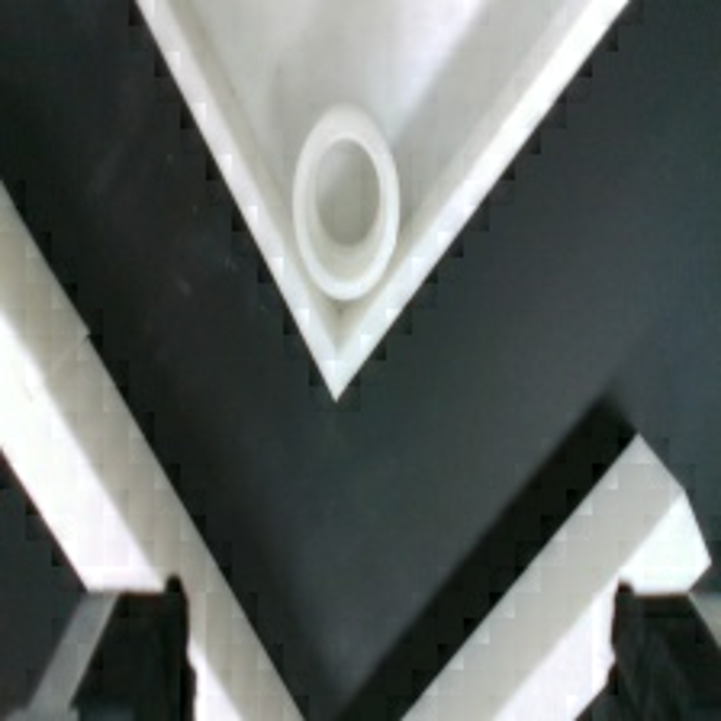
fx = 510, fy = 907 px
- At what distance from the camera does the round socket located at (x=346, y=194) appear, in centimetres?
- 17.6 centimetres
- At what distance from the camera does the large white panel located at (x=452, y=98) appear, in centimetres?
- 17.6 centimetres
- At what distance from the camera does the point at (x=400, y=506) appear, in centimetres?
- 20.0 centimetres
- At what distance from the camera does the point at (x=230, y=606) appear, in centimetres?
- 19.4 centimetres
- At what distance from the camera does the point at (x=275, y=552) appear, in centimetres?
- 20.1 centimetres
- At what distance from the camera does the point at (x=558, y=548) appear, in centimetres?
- 20.0 centimetres
